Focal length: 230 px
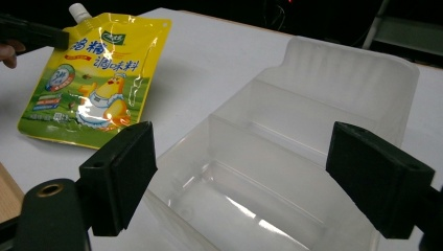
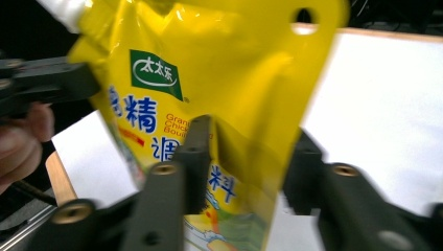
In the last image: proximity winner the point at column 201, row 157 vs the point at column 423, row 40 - The point at column 201, row 157.
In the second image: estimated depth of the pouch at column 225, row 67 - 88 mm.
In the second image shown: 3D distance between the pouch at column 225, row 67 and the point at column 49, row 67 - 118 mm.
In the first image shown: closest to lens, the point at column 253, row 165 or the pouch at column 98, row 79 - The point at column 253, row 165.
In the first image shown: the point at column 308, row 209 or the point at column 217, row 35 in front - The point at column 308, row 209.
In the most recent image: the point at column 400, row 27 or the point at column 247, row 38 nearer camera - The point at column 247, row 38.
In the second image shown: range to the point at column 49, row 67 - 137 mm.
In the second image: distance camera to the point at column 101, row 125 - 400 mm.
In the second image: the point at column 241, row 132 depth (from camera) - 90 mm.
